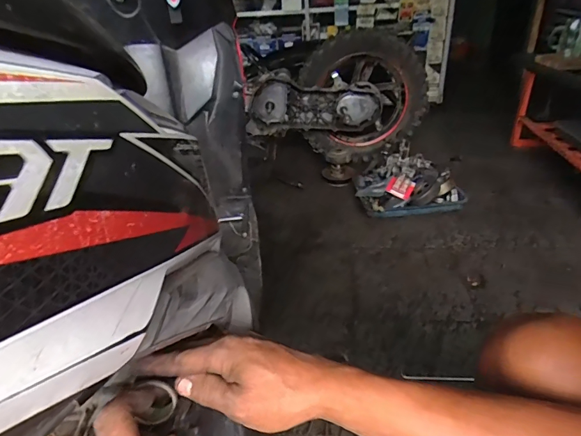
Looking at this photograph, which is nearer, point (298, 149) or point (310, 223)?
point (310, 223)

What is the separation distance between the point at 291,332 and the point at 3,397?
2.718 feet

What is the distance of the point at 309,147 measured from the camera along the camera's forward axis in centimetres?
156.1

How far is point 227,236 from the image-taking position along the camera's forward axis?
2.500 feet

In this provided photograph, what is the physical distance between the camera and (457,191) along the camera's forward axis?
1.264 meters

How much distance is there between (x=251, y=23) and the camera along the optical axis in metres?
1.885

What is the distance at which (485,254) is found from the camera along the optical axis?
43.35 inches

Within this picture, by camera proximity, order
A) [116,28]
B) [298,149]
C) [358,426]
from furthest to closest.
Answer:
[298,149], [116,28], [358,426]

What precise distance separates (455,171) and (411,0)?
0.692 m

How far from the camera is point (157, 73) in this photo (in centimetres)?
73.9

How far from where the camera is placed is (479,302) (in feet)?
3.184

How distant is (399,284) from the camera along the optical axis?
1.044 m

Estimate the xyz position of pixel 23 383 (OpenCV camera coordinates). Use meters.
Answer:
(-0.071, 0.044, 0.107)

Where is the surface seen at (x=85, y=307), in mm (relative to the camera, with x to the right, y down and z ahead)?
(-69, 30, 136)

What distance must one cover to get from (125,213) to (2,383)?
7.8 cm

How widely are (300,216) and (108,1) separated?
82.8 centimetres

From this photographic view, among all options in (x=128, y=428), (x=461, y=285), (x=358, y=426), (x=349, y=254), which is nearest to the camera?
(x=128, y=428)

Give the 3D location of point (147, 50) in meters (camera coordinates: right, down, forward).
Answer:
(-0.252, -0.296, 0.710)

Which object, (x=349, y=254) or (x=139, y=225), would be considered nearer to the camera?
(x=139, y=225)

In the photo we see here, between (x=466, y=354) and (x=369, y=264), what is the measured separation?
1.172 ft

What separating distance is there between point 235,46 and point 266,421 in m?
0.664

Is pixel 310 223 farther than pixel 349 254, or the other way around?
pixel 310 223

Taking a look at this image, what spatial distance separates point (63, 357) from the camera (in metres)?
0.121
